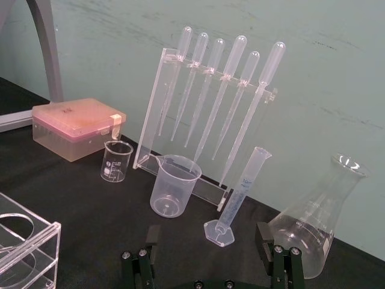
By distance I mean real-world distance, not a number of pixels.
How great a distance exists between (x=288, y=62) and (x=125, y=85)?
46.7 cm

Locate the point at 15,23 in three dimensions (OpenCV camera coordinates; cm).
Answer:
(-60.9, -42.4, 80.0)

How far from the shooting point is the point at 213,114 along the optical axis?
1.110 feet

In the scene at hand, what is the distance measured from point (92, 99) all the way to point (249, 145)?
0.40 m

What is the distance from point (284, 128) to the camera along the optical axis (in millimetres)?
606

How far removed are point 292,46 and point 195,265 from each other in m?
0.51

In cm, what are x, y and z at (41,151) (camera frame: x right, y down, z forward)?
(-22.7, 0.5, 34.7)

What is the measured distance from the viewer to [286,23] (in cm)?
53.2

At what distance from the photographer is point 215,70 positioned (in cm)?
31.7

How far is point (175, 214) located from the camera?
12.42 inches

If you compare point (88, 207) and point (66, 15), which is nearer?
point (88, 207)

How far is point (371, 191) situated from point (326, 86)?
284 millimetres

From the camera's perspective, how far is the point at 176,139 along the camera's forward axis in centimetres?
71.8

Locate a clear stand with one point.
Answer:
(154, 120)

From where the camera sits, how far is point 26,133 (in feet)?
1.22

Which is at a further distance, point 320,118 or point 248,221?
point 320,118

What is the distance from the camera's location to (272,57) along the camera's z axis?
11.17 inches

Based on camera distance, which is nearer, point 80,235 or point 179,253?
point 80,235
